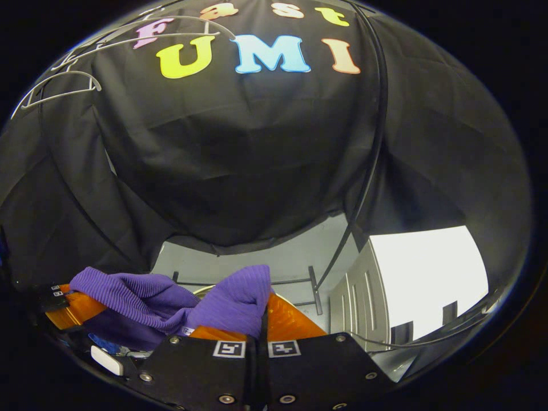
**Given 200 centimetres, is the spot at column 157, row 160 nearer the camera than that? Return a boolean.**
true

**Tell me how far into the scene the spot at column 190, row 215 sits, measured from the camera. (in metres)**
Looks like 1.041 metres.

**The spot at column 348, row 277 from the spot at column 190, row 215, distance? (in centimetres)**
Straight line: 94.6 centimetres.

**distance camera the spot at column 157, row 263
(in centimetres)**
That's 106.4 centimetres.

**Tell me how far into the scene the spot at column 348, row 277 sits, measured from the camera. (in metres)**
0.623 metres or so.

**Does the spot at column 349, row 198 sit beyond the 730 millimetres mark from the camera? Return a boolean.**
true

